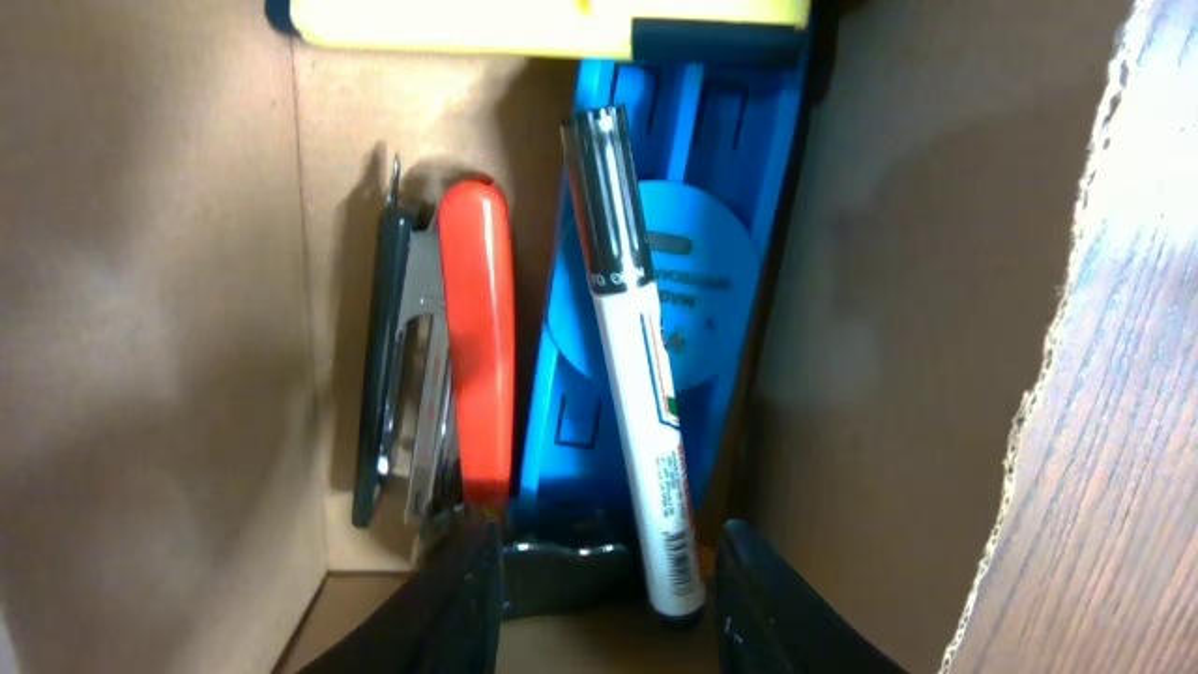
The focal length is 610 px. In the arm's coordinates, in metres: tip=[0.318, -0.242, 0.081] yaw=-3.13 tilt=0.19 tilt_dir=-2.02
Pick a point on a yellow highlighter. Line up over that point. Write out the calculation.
Yellow highlighter: at (745, 30)
Spot straight below the gripper: (578, 392)
Error right in the image ≈ 0.030 m
Error up in the image ≈ 0.083 m
Image right, in the arm's axes = (cos(yaw), sin(yaw)) = (cos(-3.13), sin(-3.13)) = (-1.000, -0.012)
Image up, in the arm's axes = (-sin(yaw), cos(yaw)) = (0.012, -1.000)
Move = error right × image right + error up × image up = 0.030 × (-1.000, -0.012) + 0.083 × (0.012, -1.000) = (-0.029, -0.083) m
Target = tip + move = (0.318, -0.242) + (-0.029, -0.083) = (0.289, -0.325) m
Length of the move = √((-0.029)² + (-0.083)²) = 0.088 m
Lined up to begin with (within 0.02 m)? 0.088 ≥ 0.02, so no
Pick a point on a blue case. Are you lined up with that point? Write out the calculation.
Blue case: at (714, 115)
Spot straight below the gripper: (578, 392)
Error right in the image ≈ 0.030 m
Error up in the image ≈ 0.069 m
Image right, in the arm's axes = (cos(yaw), sin(yaw)) = (cos(-3.13), sin(-3.13)) = (-1.000, -0.012)
Image up, in the arm's axes = (-sin(yaw), cos(yaw)) = (0.012, -1.000)
Move = error right × image right + error up × image up = 0.030 × (-1.000, -0.012) + 0.069 × (0.012, -1.000) = (-0.029, -0.069) m
Target = tip + move = (0.318, -0.242) + (-0.029, -0.069) = (0.289, -0.311) m
Length of the move = √((-0.029)² + (-0.069)²) = 0.075 m
Lined up (within 0.02 m)? 0.075 ≥ 0.02, so no
